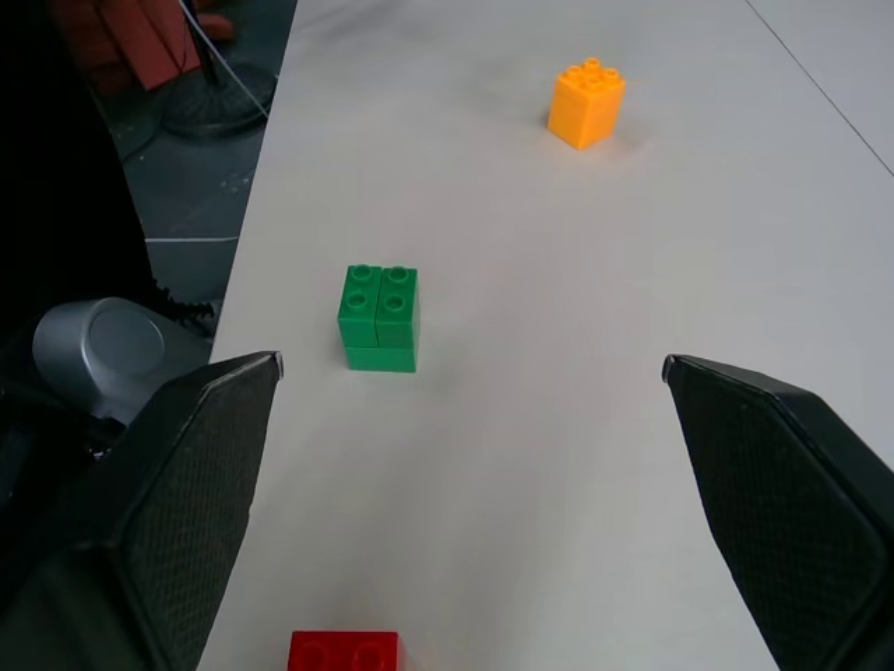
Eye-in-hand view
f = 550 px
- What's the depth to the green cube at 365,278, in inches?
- 8.9 in
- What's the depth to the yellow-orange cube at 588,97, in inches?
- 12.7 in
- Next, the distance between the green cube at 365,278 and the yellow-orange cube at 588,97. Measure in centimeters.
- 19.2 cm
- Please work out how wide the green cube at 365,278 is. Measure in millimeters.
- 14 mm
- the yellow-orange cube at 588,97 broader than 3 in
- no
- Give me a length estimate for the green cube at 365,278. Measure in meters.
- 0.034 m
